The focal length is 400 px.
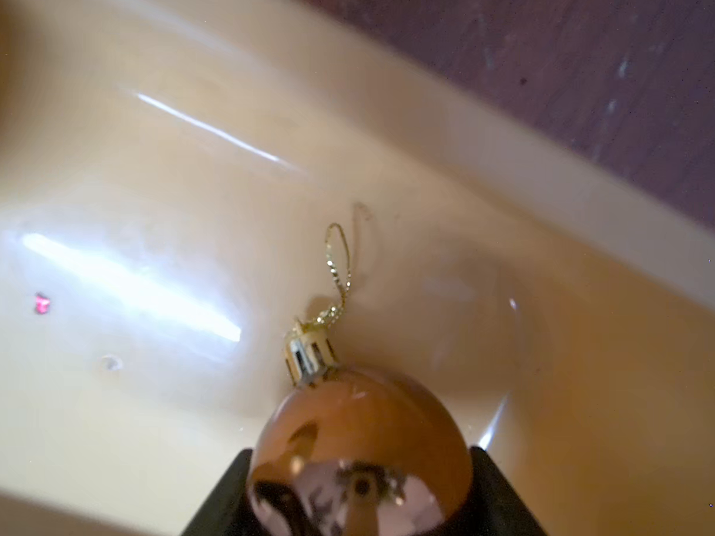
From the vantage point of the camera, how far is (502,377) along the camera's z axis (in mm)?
114

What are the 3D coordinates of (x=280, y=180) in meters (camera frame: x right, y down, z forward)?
(-0.018, -0.020, 0.093)

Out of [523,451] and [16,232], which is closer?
[16,232]

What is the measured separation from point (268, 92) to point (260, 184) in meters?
0.019

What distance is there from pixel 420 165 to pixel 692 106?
68 mm

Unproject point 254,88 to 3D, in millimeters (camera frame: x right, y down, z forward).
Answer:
(-23, -37, 86)

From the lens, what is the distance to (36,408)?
10.8 cm

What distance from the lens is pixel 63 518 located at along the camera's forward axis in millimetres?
120

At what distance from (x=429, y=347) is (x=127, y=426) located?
0.085 m

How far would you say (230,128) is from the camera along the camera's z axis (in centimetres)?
8.9

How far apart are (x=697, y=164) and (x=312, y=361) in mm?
108

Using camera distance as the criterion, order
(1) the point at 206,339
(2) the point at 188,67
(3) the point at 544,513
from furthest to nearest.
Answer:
(3) the point at 544,513 > (1) the point at 206,339 > (2) the point at 188,67

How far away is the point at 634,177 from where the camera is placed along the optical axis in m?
0.098

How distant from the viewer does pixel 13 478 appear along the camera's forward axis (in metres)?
0.115

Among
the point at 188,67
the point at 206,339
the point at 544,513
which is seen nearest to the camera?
the point at 188,67

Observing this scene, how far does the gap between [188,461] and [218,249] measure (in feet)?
0.198

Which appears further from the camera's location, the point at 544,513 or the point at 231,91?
the point at 544,513

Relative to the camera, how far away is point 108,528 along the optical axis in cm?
12.2

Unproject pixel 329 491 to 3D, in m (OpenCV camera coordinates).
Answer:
(-0.005, 0.035, 0.069)

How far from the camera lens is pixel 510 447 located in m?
0.122

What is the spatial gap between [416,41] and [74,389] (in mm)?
118

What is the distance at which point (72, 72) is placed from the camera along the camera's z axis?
0.272 feet
